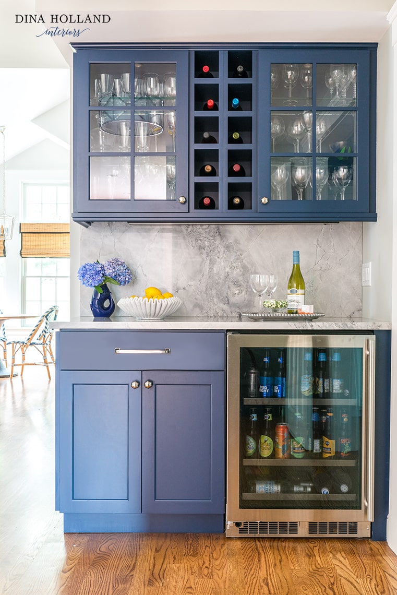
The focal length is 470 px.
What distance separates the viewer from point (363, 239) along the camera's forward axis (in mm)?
2648

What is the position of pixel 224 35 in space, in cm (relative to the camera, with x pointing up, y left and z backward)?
(129, -13, -230)

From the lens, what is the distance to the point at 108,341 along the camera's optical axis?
2.12 m

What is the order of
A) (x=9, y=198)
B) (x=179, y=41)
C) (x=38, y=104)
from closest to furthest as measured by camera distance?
1. (x=179, y=41)
2. (x=38, y=104)
3. (x=9, y=198)

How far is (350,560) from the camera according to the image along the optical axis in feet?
6.41

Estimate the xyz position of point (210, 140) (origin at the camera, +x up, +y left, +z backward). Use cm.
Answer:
(82, -6, -246)

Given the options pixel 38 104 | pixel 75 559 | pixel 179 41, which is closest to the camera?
pixel 75 559

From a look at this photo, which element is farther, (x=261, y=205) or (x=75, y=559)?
(x=261, y=205)

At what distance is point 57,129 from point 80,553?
18.7 feet

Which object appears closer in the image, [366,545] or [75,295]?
[366,545]

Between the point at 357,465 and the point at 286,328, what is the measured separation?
713 mm

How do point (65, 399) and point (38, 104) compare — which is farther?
point (38, 104)

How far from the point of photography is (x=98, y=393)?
83.7 inches

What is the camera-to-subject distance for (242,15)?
2.13m

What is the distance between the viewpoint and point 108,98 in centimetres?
239

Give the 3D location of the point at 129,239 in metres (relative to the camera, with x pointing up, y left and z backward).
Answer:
(0.33, 0.40, -2.70)

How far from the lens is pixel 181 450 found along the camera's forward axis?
2113mm

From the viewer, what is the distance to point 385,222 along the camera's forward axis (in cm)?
227

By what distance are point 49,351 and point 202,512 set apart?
4756 millimetres

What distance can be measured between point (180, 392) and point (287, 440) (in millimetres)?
542

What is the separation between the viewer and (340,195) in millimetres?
2385

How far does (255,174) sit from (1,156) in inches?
238

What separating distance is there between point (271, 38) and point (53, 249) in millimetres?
5865
